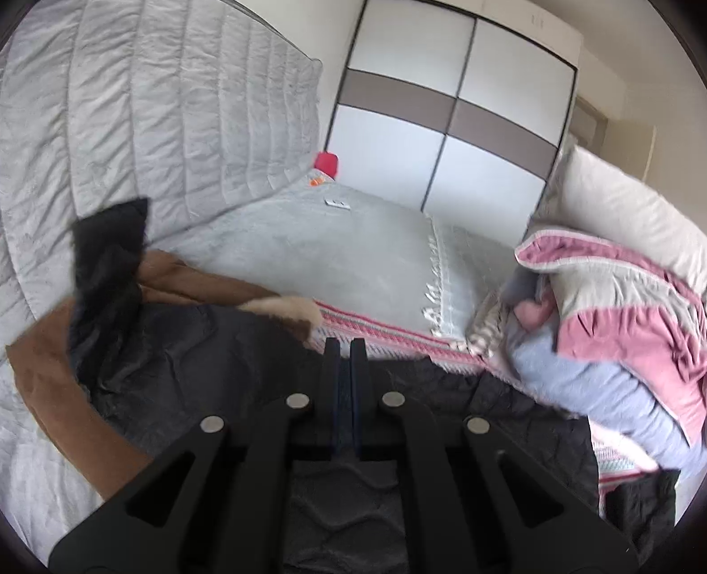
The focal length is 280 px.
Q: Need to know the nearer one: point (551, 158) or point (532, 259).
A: point (532, 259)
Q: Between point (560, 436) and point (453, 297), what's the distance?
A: Approximately 18.0 inches.
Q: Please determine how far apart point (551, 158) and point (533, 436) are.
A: Best guess: 82.8 inches.
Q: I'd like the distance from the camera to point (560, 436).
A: It's roughly 13.7 inches from the lens.
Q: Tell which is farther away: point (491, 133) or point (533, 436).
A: Point (491, 133) lies farther out.
